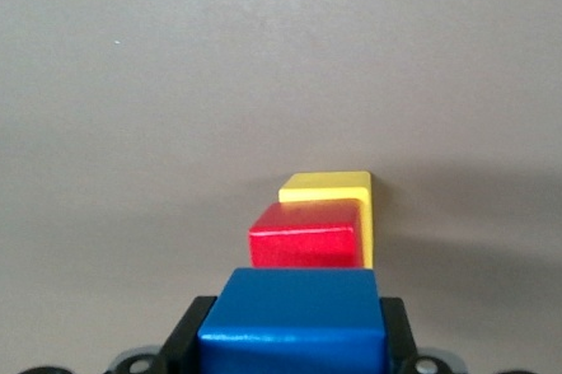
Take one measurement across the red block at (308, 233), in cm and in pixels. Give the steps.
Physical size ≈ 5.1 cm
Opposite edges: (248, 233), (359, 233)
Size in the image = 359 - 248 = 111 px
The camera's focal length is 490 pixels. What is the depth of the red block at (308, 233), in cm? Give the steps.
Depth = focal length * physical size / size in the image = 490 * 5.1 / 111 = 22.5 cm
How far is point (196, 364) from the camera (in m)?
0.132
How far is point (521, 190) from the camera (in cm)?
30.7
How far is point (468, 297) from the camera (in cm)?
32.0
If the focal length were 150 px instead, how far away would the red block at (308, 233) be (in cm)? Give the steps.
Depth = focal length * physical size / size in the image = 150 * 5.1 / 111 = 6.9 cm
